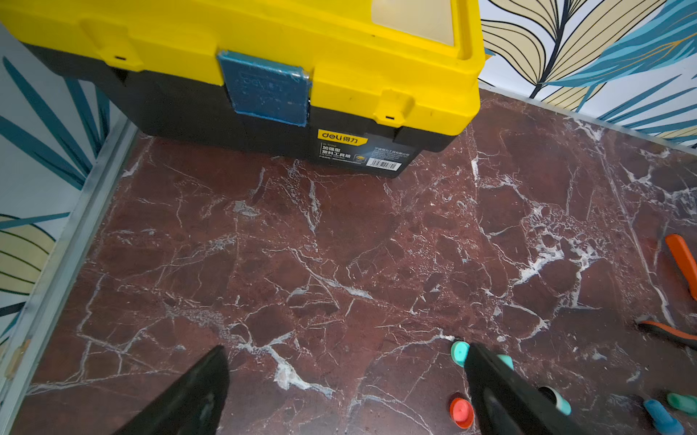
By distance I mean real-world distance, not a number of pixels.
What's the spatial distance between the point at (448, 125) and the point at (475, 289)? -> Approximately 22.4 cm
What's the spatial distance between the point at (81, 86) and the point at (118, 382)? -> Approximately 31.8 cm
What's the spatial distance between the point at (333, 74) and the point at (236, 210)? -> Approximately 19.2 cm
